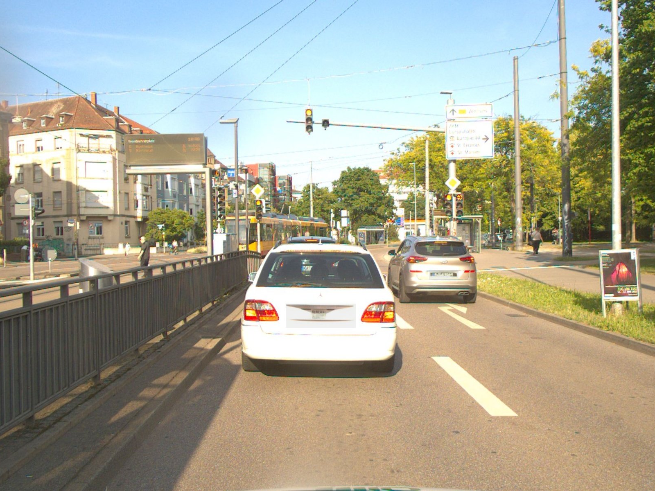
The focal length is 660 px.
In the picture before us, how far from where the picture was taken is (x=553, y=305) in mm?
14230

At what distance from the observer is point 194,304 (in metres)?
10.9

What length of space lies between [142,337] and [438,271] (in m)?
9.64

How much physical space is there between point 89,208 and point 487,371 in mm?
77043

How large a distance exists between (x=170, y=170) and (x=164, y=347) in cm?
625

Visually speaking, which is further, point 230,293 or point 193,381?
point 230,293

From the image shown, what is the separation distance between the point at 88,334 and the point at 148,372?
1.26 m

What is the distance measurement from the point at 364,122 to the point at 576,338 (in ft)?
50.2

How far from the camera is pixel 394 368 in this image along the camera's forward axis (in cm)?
761

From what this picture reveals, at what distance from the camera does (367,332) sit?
6763mm

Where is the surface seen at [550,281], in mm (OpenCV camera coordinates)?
(6681, 1038, 19778)

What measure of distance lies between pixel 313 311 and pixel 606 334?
6029 mm

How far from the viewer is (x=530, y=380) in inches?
290

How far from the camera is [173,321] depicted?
30.5 ft

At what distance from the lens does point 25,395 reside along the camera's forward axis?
14.8ft

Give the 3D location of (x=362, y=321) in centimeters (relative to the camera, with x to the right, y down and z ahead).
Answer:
(36, 75, 679)

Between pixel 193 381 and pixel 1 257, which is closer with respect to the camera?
pixel 193 381

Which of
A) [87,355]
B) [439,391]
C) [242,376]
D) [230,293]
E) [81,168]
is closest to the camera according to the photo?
[87,355]

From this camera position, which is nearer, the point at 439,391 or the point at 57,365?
the point at 57,365

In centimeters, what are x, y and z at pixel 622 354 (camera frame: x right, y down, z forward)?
(408, 143, 911)

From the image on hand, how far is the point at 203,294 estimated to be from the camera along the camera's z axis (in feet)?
39.3

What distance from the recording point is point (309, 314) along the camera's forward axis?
273 inches

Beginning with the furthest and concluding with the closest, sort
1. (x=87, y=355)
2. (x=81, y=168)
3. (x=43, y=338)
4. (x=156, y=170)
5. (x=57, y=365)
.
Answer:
(x=81, y=168) → (x=156, y=170) → (x=87, y=355) → (x=57, y=365) → (x=43, y=338)
